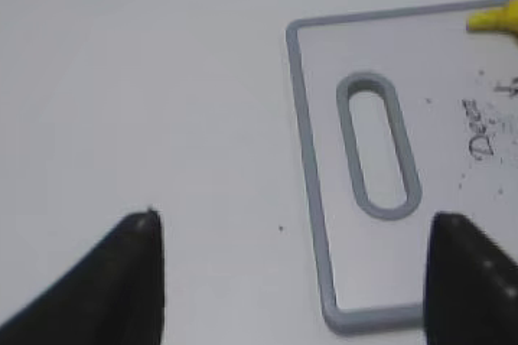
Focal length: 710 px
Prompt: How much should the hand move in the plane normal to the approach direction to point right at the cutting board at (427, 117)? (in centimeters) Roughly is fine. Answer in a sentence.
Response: It's 9 cm right and 11 cm down in the gripper's frame.

